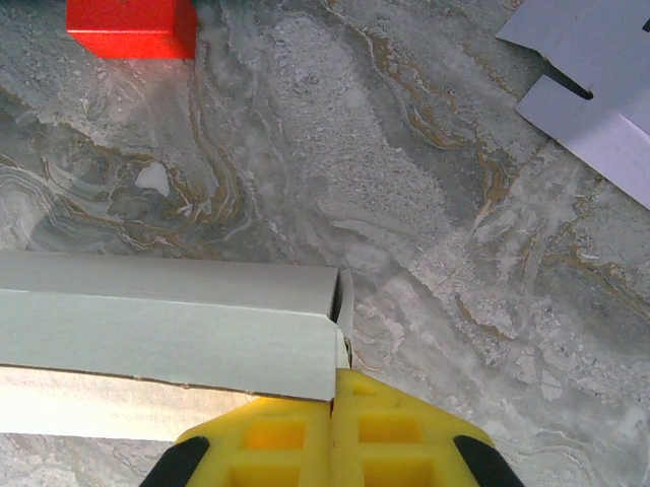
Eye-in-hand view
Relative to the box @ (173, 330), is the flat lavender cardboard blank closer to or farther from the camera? farther
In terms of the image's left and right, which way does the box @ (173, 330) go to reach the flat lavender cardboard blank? right
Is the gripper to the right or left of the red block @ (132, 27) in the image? right
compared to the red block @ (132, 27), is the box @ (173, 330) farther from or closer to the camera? closer
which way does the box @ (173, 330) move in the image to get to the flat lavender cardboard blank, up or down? up
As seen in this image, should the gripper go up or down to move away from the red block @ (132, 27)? down
